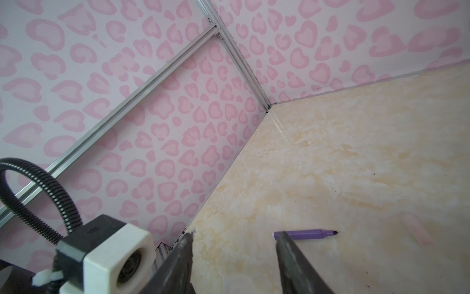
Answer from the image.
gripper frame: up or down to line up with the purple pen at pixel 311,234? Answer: down
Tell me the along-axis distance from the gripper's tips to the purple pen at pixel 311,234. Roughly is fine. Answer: 0.14 metres
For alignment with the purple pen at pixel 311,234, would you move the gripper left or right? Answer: right
